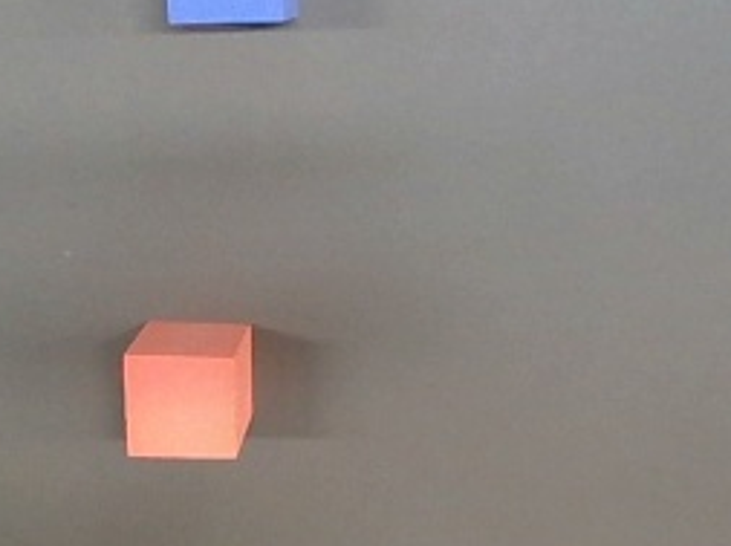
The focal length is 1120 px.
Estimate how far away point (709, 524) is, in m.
0.690
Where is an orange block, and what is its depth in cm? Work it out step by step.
Pixel: (189, 374)
Opposite edges: (189, 325), (189, 457)
Apparent span = 457 - 325 = 132 px
Physical span: about 7.6 cm
Depth = focal length * physical span / apparent span = 1120 * 7.6 / 132 = 64.5 cm
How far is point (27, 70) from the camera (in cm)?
63.8
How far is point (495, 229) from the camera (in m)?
0.653
